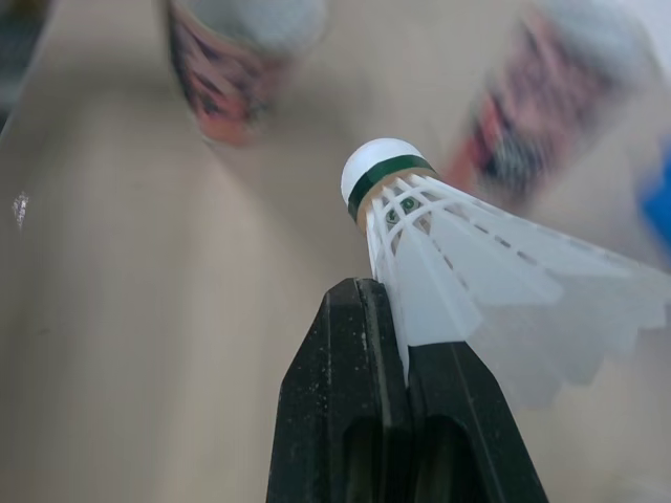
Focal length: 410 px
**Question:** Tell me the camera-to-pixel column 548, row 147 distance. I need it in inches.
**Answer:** 9.2 inches

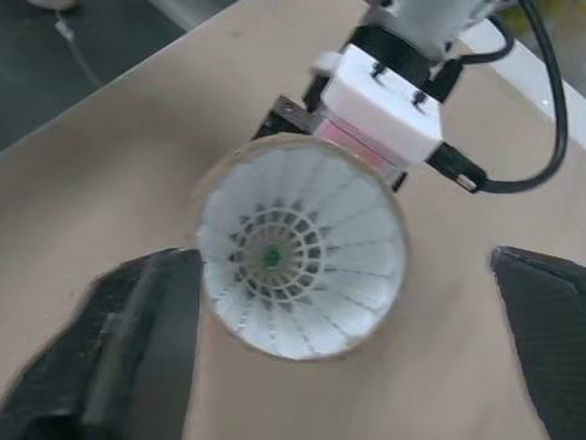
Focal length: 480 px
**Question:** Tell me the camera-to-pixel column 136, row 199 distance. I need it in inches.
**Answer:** 10.5 inches

